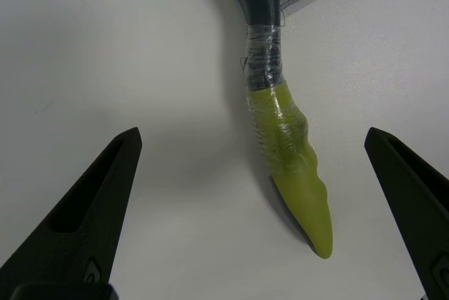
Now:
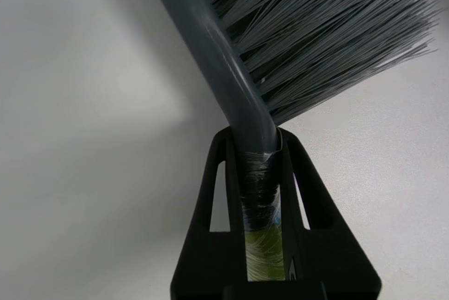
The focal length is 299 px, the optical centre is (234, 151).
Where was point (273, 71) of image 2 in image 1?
moved
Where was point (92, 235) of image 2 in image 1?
out of view
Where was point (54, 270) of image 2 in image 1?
out of view
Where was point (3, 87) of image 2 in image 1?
out of view
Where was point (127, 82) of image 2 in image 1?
out of view
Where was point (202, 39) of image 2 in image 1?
out of view
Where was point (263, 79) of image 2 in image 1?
moved
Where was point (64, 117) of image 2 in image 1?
out of view
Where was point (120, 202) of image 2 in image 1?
out of view
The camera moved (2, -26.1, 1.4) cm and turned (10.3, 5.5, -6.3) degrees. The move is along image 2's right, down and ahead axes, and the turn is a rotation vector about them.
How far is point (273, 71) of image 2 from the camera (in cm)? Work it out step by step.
Same point in image 1: it moved, so can't triangulate
Estimated depth: about 11.4 cm
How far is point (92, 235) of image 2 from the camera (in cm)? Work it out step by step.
Same point in image 1: out of view, so can't triangulate
Estimated depth: about 14.5 cm
